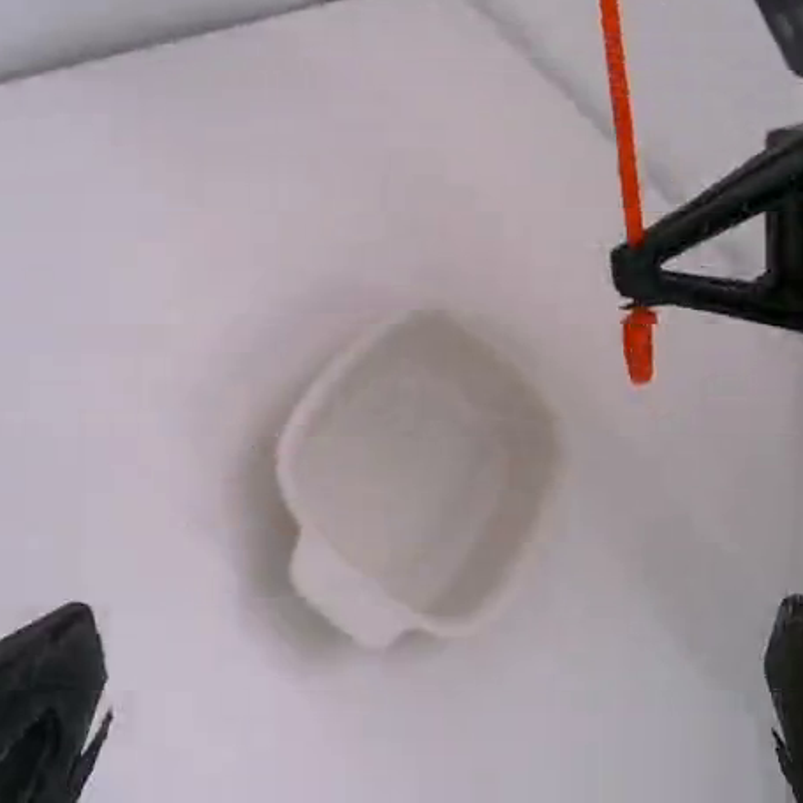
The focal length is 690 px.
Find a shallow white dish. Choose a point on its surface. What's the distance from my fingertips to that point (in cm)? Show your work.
Where the fingertips would meet: at (437, 636), depth ≈ 9.5 cm
Shallow white dish: at (416, 451), depth ≈ 41.5 cm
Forward = object depth − fingertip depth = 41.5 − 9.5 = 32.0 cm
Right of the fingertips ≈ -1.1 cm
Down from the fingertips ≈ 0.4 cm
Total distance = √(forward² + right² + down²) = √(32.0² + (-1.1)² + 0.4²) = 32.0 cm
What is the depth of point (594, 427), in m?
0.529
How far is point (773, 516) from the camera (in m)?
0.611
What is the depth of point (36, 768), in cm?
8.1
